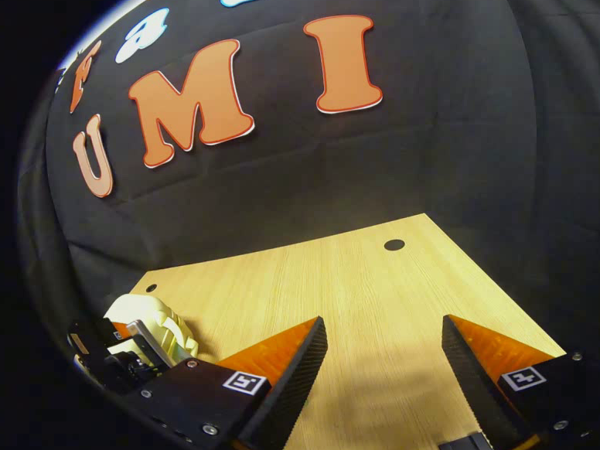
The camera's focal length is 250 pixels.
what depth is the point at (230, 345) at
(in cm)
43.9 cm from the camera.
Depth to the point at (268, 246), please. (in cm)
Estimated at 77.4 cm.
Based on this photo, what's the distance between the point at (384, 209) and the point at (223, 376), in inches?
I'd say 27.3 in.
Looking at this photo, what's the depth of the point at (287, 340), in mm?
I'd say 127 mm.
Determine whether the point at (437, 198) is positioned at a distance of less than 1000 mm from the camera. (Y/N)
Y
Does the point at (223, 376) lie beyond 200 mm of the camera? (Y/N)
N
